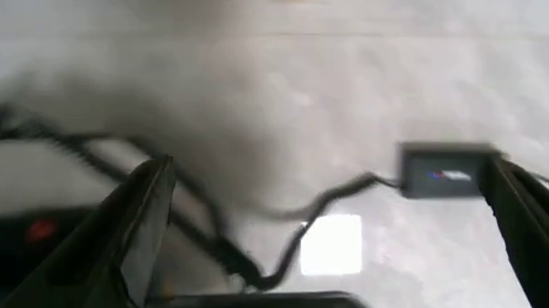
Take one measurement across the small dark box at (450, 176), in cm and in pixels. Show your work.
Real span ≈ 10.9 cm
Edges: (450, 143), (450, 197)
Span in the image = 197 − 143 = 54 px
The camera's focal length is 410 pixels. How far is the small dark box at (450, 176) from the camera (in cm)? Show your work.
Depth = focal length × real span ÷ span in the image = 410 × 10.9 ÷ 54 = 82.8 cm
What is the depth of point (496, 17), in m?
0.778
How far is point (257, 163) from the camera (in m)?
0.796
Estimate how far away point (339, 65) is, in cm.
77.0
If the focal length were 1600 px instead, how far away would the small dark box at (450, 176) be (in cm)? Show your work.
Depth = focal length × real span ÷ span in the image = 1600 × 10.9 ÷ 54 = 323.0 cm
